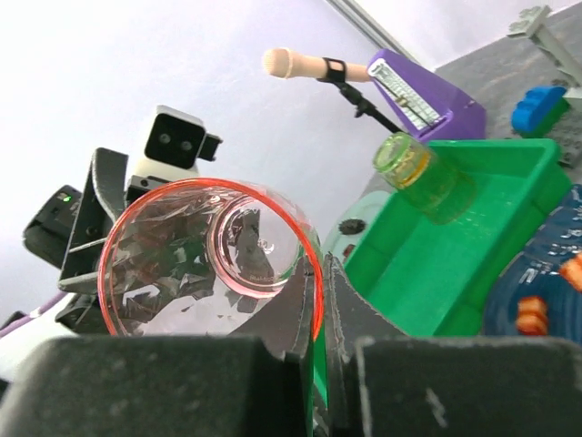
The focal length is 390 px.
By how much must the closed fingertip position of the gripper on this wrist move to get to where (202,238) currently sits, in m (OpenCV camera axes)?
(-0.048, -0.009, 0.020)

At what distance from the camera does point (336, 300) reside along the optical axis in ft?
0.323

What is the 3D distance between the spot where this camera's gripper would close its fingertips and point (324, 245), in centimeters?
69.8

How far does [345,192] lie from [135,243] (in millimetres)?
789

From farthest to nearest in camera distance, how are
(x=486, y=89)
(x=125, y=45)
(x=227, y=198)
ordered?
1. (x=125, y=45)
2. (x=486, y=89)
3. (x=227, y=198)

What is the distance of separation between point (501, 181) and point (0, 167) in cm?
81.9

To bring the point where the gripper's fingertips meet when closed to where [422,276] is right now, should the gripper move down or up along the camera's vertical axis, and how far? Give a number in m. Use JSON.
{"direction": "down", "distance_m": 0.062}

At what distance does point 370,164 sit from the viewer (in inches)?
36.71

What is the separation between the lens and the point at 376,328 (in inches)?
3.15

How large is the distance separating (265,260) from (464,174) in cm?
45.5

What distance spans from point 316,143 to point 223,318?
76.0 cm

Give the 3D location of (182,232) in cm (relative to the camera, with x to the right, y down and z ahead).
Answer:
(-4.4, 0.6, 16.4)

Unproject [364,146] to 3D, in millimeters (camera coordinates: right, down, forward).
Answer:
(176, -172, 925)

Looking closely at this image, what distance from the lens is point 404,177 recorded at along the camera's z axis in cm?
51.2

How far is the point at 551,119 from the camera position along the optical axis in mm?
449

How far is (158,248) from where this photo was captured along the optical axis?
162 millimetres

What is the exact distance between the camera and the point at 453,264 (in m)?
0.485

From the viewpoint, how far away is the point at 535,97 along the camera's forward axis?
0.453 meters

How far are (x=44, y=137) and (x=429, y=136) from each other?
67.6 cm

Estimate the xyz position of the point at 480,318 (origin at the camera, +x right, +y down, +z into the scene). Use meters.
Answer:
(0.195, 0.103, 0.388)

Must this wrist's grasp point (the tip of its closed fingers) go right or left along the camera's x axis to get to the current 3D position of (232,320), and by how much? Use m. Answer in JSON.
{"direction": "left", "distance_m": 0.035}

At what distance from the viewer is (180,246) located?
0.546 ft

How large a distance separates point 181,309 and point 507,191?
44.6 cm

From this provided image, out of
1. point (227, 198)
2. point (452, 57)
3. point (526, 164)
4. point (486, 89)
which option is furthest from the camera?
point (452, 57)

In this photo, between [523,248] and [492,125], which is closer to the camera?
[523,248]

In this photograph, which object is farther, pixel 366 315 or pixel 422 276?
pixel 422 276

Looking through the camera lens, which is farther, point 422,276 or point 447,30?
point 447,30
